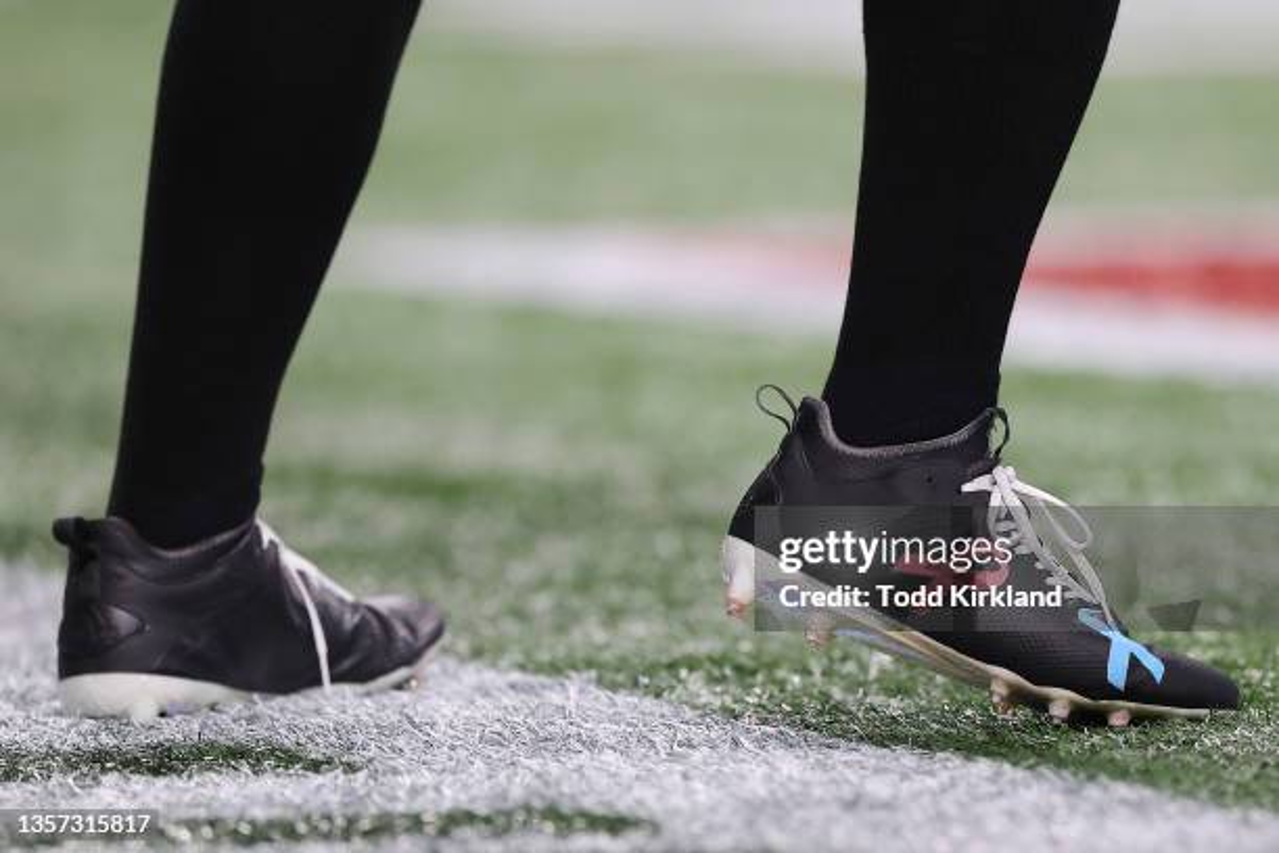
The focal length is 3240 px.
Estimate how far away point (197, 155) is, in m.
1.819
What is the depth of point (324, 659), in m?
1.950
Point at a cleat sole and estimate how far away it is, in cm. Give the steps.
Position in the image: (939, 653)
Edges: (722, 557), (1206, 716)
Size in the image = sqrt((1206 - 722)^2 + (716 - 557)^2) = 509 px
Real size: about 28.3 cm
Depth = focal length * real size / size in the image = 3240 * 28.3 / 509 = 180.1 cm
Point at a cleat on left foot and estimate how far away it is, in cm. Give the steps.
Position in the image: (218, 624)
Edges: (63, 615), (439, 636)
Size in the image = sqrt((439 - 63)^2 + (636 - 615)^2) = 377 px
Real size: about 22.1 cm
Depth = focal length * real size / size in the image = 3240 * 22.1 / 377 = 189.9 cm
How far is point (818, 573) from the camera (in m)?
1.796
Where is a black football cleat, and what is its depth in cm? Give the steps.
Position in the image: (983, 598)
Edges: (757, 477), (1234, 707)
Size in the image = sqrt((1234 - 757)^2 + (707 - 477)^2) = 530 px
Real size: about 29.6 cm
Depth = focal length * real size / size in the image = 3240 * 29.6 / 530 = 181.0 cm
